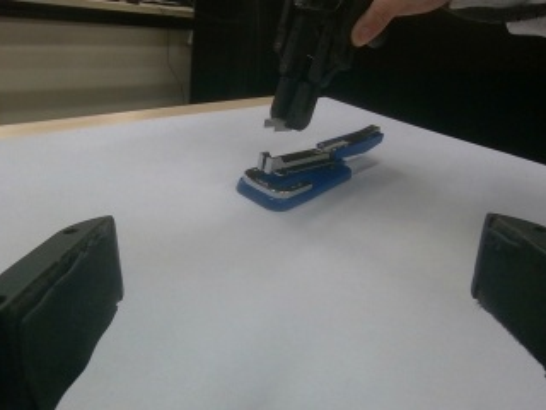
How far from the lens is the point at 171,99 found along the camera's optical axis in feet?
5.868

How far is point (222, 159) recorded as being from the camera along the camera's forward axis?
1.302 ft

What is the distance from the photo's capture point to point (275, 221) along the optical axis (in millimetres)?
305

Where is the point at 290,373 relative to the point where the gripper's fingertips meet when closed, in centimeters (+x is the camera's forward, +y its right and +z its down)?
(7.0, 0.3, 7.6)

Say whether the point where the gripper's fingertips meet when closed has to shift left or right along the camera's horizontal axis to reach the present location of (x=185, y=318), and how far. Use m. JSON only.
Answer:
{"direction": "left", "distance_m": 0.054}

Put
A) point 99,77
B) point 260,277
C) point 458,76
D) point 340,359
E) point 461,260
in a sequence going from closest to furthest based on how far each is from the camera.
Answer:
point 340,359 < point 260,277 < point 461,260 < point 458,76 < point 99,77

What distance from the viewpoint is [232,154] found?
0.410 metres

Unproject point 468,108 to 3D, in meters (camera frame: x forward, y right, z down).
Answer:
(0.836, 0.434, -0.215)

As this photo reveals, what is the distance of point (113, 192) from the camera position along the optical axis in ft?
0.989

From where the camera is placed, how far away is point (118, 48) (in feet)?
4.923

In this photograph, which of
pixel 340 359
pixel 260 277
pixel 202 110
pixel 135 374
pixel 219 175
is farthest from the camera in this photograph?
pixel 202 110

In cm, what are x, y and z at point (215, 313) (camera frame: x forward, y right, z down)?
(20.8, -3.3, 6.1)

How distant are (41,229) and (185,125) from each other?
0.253 metres

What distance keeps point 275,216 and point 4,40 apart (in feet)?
4.628

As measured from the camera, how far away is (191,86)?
177.5 centimetres

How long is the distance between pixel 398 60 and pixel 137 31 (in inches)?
44.70

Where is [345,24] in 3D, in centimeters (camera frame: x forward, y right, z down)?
(29.9, 5.8, -14.5)

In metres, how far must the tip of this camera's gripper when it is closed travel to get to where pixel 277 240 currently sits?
0.170

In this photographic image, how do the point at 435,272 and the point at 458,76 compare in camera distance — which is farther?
the point at 458,76

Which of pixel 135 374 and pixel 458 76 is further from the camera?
pixel 458 76

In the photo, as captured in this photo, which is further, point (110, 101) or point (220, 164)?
point (110, 101)

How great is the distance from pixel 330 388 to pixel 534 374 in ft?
0.401

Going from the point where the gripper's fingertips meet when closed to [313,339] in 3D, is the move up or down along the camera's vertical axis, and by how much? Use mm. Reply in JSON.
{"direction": "down", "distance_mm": 66}

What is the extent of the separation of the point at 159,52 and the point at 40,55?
49.3 cm

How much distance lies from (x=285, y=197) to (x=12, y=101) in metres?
1.430

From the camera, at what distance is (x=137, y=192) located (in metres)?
0.308

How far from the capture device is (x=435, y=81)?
86.6 centimetres
